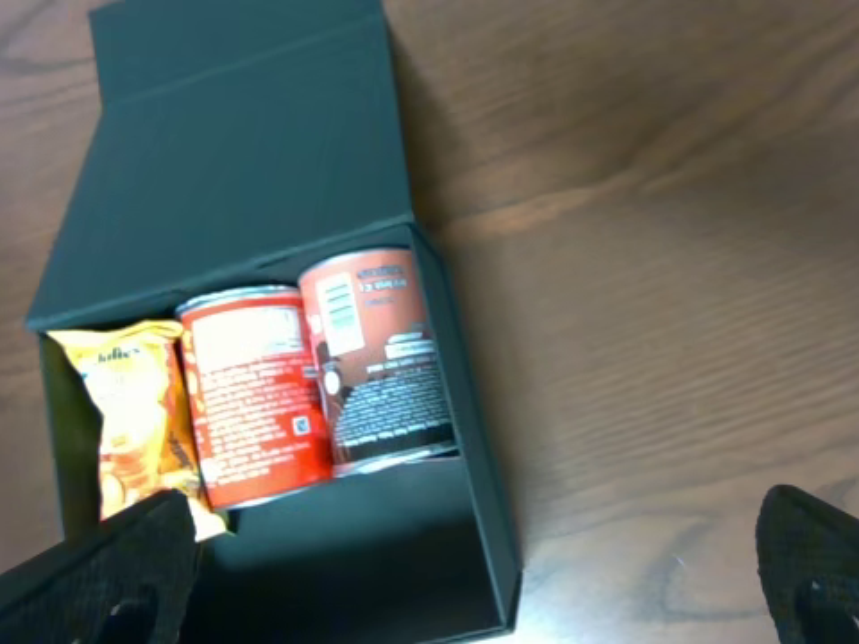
Which way do you tap the brown can seen at (371, 333), right or left in this view, to open the gap between it and the packet seen at (124, 358)?
Options: left | right

right

Scanning the image like a line of English text, which would you come to first, the packet seen at (124, 358) or the brown can seen at (371, 333)?
Options: the packet | the brown can

the packet

In a vertically flipped version of this photo, is the red cylindrical tin can seen at (247, 358) on the right or left?
Options: left | right

left

